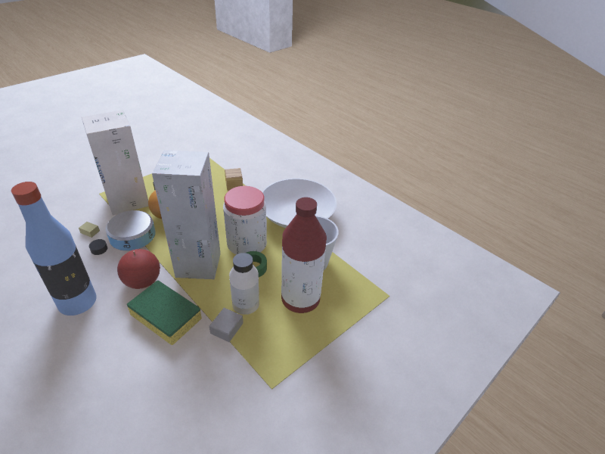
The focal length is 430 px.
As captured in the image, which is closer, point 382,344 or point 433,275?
point 382,344

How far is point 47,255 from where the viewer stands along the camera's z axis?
609 millimetres

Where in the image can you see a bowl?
[288, 194]

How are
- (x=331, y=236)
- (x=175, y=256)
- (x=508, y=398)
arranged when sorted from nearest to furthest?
(x=175, y=256)
(x=331, y=236)
(x=508, y=398)

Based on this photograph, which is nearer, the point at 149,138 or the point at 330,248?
the point at 330,248

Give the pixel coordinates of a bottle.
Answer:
(302, 259)

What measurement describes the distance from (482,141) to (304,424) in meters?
2.240

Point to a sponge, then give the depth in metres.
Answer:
(164, 312), 0.675 metres

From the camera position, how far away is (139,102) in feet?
4.161

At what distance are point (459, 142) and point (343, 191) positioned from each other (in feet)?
5.497

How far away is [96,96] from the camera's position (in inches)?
50.64

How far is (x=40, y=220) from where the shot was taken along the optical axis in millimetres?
588

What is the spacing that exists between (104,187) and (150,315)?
30.7cm

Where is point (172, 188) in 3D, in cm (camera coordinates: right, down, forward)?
(-19.1, -5.7, 63.3)

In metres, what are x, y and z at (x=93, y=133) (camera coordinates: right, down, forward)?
(-0.369, -0.165, 0.764)

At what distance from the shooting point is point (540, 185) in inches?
83.68

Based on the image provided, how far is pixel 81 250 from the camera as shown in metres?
0.807

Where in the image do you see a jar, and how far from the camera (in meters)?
(245,219), 0.744 meters

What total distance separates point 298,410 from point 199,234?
304mm

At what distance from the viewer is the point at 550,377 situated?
1.337m

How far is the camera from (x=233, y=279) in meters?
0.664
